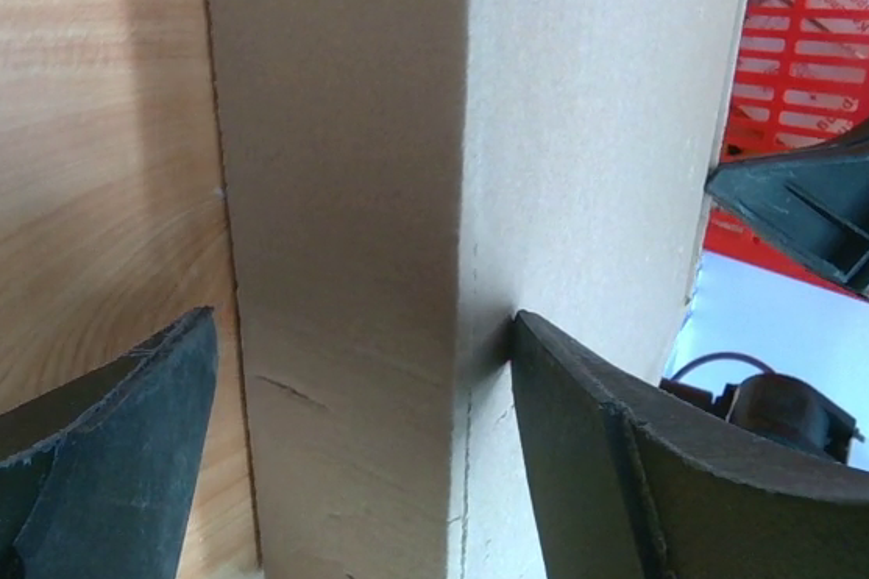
In the pointing direction, the distance still to close between the jaws and the paper box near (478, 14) is 1.3 centimetres.
The lateral move that lines the hand up with the paper box is 1.9 centimetres right.
